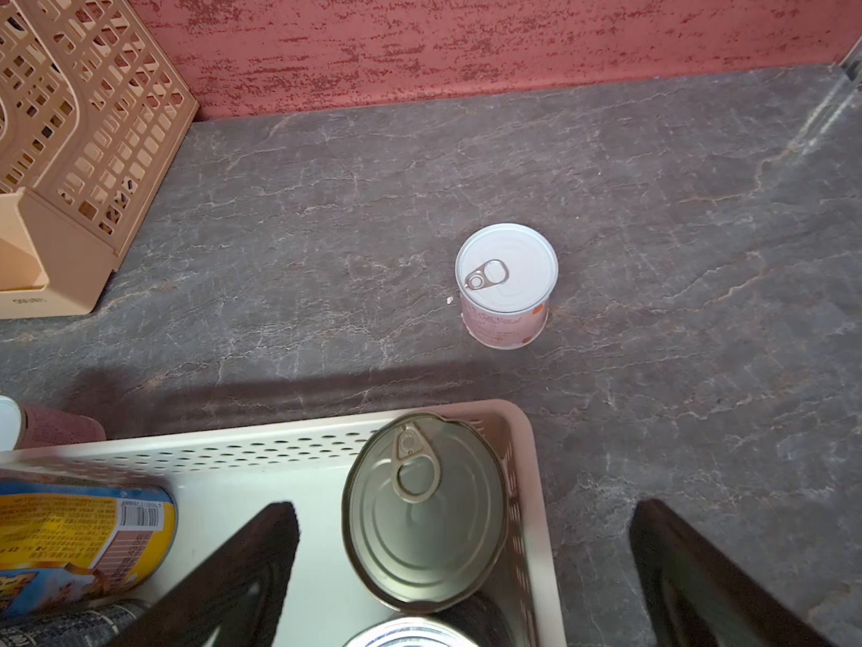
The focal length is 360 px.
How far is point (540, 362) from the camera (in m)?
0.298
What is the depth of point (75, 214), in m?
0.349
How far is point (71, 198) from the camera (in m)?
0.346
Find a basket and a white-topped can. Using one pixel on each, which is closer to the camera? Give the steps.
Basket: at (71, 104), depth: about 36.4 cm
White-topped can: at (505, 268), depth: about 27.0 cm
Compare the depths: 27.0 < 36.4
Closer: white-topped can
